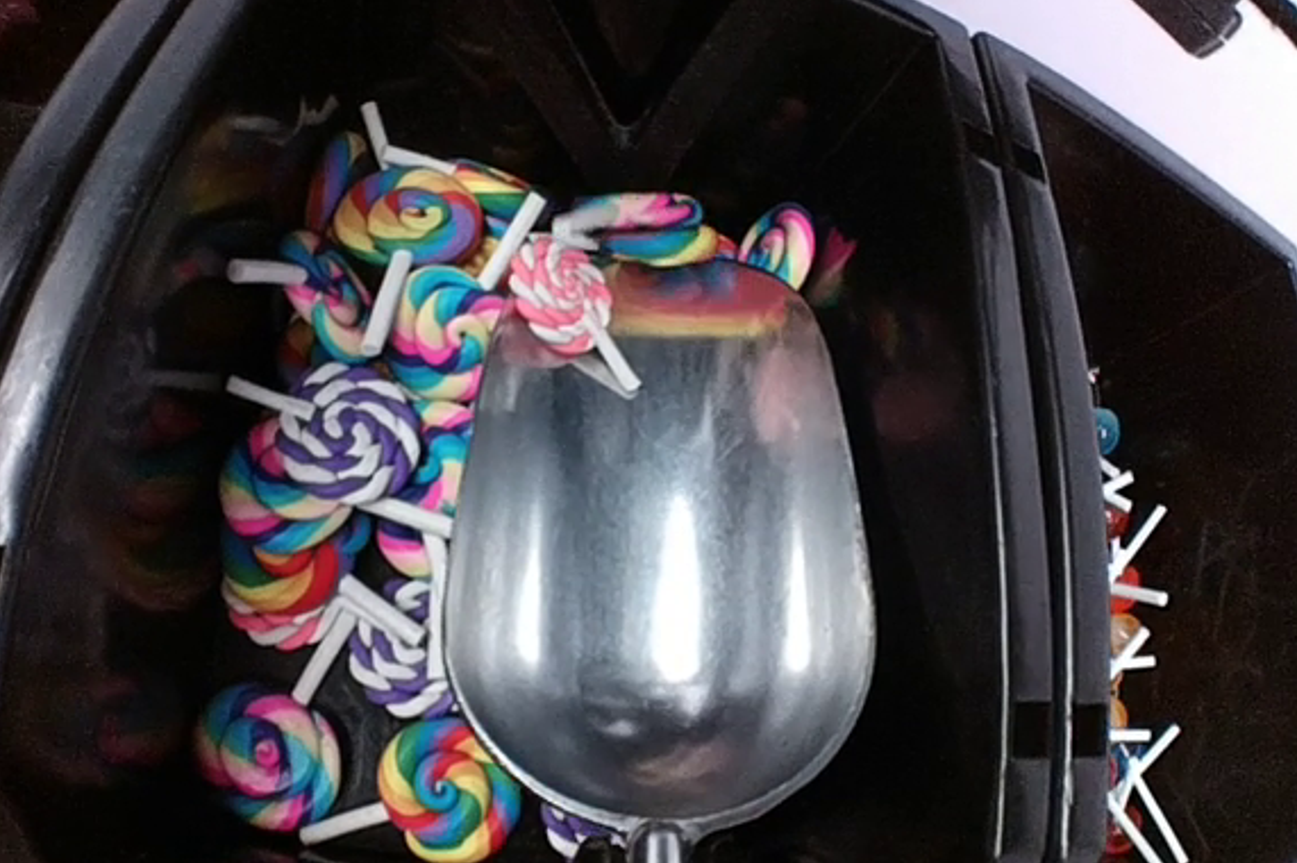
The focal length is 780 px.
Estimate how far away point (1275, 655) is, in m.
0.14
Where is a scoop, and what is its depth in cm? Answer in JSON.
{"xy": [662, 632], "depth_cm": 9.6}
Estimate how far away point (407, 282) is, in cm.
13.5
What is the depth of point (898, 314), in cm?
11.8
